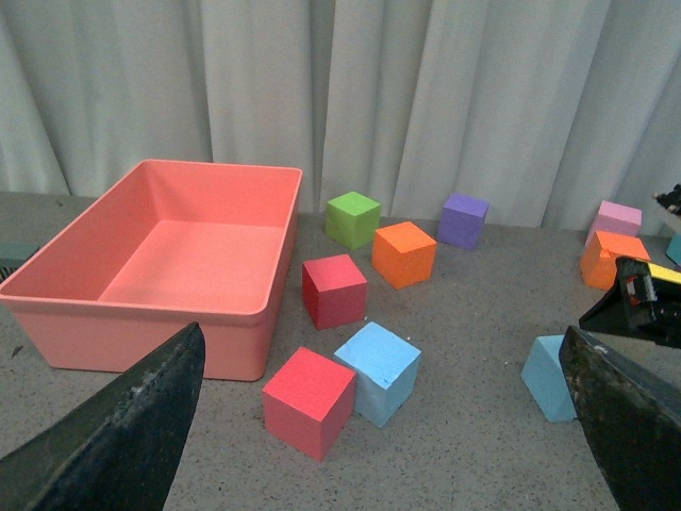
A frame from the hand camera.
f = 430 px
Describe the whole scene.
An empty pinkish bin sits on a grey speckled surface, with coloured blocks scattered to its right. Pale curtains hang behind, and dark gripper parts reach in from the lower corners. Another dark mechanical gripper is visible at the right edge.
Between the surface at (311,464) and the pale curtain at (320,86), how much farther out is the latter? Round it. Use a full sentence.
Behind the surface at (311,464), at a greater camera distance, sits the pale curtain at (320,86), by 29 cm.
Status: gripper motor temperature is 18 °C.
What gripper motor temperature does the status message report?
18 °C
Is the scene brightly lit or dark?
Brightly and evenly lit.
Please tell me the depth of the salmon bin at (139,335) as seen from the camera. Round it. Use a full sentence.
The salmon bin at (139,335) sits 39 cm from the camera.
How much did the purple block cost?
The photo can't tell me that.
